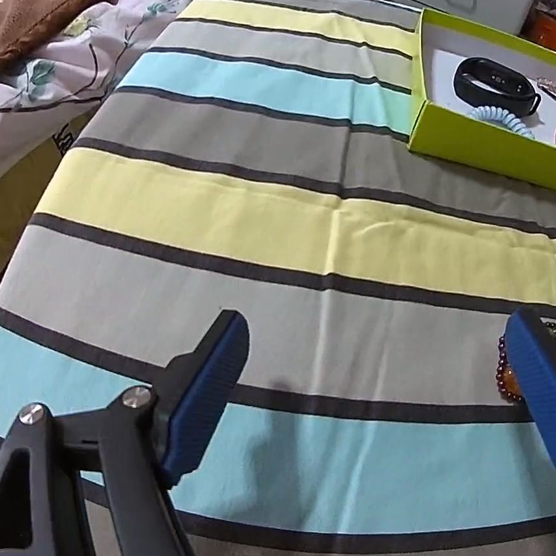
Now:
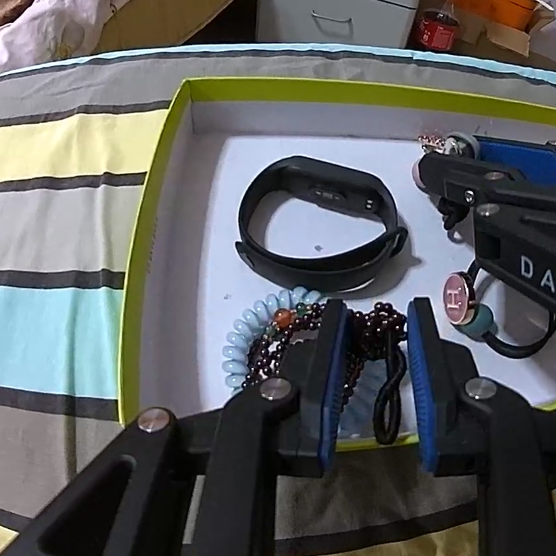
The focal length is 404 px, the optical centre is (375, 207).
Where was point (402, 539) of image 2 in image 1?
[540, 235]
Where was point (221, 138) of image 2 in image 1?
[431, 48]
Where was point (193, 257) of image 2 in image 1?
[427, 86]
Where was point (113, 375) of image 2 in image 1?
[382, 118]
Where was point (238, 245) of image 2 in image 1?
[458, 82]
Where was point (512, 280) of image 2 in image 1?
moved
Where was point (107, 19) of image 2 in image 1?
out of view
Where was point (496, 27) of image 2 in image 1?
out of view
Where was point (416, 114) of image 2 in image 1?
[539, 64]
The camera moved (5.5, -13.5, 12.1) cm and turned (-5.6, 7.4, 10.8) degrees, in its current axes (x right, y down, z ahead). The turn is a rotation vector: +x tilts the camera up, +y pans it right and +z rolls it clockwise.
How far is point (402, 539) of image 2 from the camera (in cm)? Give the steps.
In image 1: (540, 235)
Lens distortion: too large to triangulate
Estimated depth ≈ 10.3 cm
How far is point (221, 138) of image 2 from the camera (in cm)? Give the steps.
In image 1: (431, 48)
Lens distortion: too large to triangulate
Estimated depth ≈ 18.8 cm
